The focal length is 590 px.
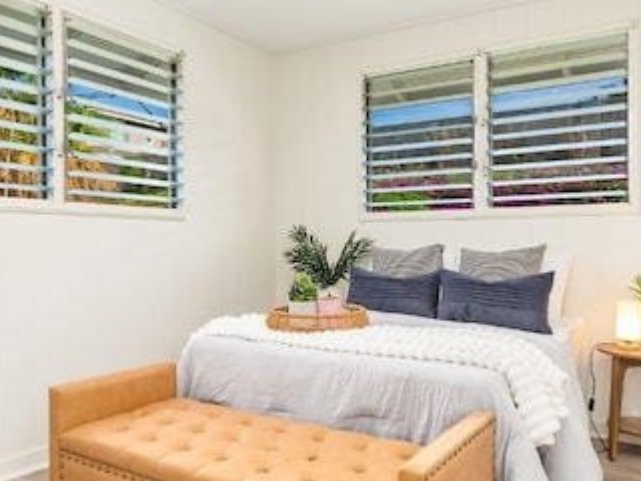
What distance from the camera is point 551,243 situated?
12.1 ft

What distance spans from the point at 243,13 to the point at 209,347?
8.14ft

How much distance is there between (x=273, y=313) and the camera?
2.82 m

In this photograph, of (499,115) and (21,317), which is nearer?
(21,317)

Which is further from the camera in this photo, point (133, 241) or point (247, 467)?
point (133, 241)

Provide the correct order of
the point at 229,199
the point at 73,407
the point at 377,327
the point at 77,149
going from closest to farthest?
the point at 73,407 → the point at 377,327 → the point at 77,149 → the point at 229,199

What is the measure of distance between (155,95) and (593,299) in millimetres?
3023

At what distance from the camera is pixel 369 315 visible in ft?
10.3

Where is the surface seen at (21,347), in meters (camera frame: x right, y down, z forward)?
(-1.53, 0.55, 3.06)

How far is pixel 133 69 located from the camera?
12.2 feet

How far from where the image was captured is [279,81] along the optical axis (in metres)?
4.92

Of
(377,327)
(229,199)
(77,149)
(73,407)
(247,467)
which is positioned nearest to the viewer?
(247,467)

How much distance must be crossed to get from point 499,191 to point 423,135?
695 millimetres

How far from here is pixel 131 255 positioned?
12.0 ft

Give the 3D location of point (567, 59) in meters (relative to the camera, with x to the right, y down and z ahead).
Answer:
(1.55, -1.14, 3.70)

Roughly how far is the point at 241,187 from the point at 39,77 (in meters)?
1.72

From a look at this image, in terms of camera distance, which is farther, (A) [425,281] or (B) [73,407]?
(A) [425,281]

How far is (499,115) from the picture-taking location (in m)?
3.93

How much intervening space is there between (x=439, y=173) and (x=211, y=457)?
2.82 m

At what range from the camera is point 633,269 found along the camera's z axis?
3.45 m

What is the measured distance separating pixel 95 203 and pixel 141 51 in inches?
40.9

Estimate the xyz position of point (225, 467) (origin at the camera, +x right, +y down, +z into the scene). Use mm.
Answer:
(-284, 680, 1788)

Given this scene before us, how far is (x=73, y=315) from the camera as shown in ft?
10.9
